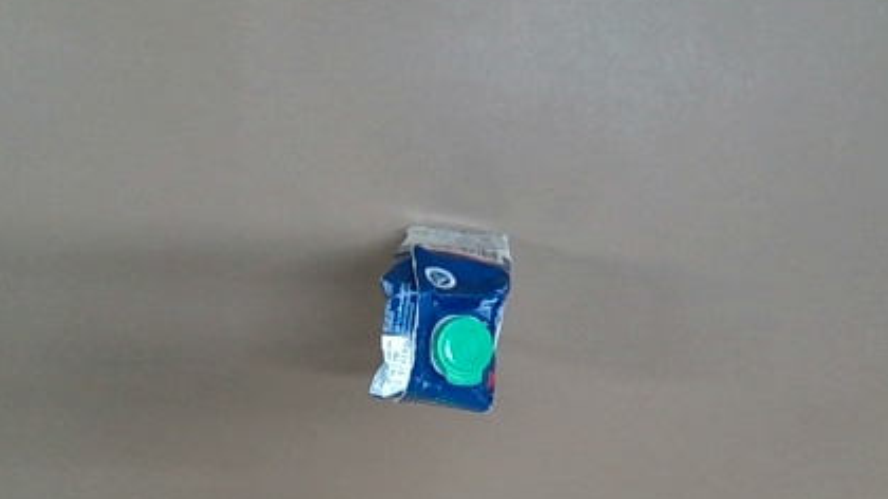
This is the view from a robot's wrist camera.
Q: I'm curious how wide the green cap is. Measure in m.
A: 0.032
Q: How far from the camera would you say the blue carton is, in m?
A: 0.435
